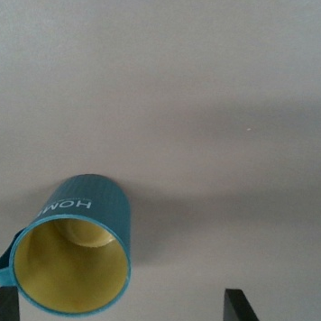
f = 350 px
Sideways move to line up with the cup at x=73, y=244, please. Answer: Estimate: 5.9 cm to the left.
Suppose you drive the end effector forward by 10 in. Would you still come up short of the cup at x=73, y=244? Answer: No.
